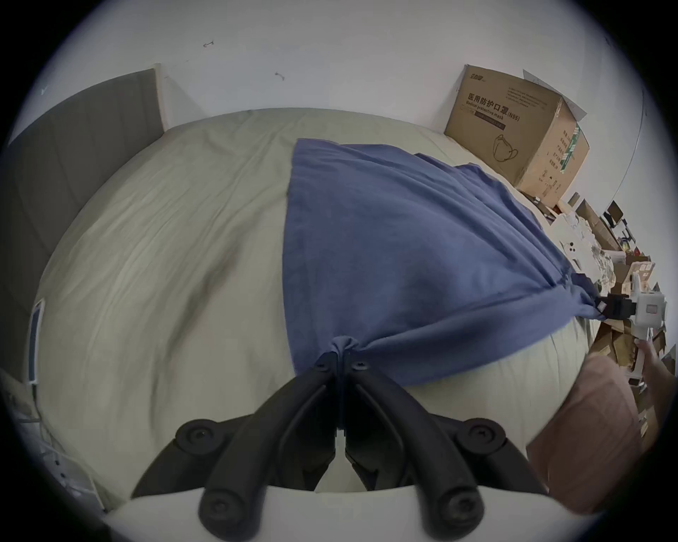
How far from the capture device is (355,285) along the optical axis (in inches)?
6.78

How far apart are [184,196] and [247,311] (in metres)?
0.224

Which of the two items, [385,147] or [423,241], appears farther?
[385,147]

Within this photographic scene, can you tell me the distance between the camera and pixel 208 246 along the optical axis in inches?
6.97

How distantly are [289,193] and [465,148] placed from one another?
98.9cm

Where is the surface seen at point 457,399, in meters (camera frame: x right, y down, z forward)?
(0.095, 0.104, 0.122)

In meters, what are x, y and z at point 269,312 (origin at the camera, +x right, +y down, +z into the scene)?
(-0.054, 0.032, 0.148)

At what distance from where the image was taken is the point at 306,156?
320 mm

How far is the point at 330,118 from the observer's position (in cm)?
58.3

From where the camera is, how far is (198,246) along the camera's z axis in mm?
176

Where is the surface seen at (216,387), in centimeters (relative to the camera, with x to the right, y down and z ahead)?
(-8.5, 8.0, 10.8)

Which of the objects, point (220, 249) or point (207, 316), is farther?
point (220, 249)

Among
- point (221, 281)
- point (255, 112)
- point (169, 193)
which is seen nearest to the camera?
point (221, 281)

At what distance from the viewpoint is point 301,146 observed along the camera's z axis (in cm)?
34.8

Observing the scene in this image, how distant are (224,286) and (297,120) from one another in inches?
24.44

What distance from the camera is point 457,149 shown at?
2.147 feet

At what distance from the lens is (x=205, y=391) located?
0.104 m

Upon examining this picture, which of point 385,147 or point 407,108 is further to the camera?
point 407,108

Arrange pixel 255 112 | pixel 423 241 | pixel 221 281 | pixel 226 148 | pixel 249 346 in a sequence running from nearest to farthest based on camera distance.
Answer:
pixel 249 346, pixel 221 281, pixel 423 241, pixel 226 148, pixel 255 112

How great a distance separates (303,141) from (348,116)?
0.449 metres

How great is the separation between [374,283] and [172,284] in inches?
7.47

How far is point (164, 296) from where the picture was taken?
13.7 cm

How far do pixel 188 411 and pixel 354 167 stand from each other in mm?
364
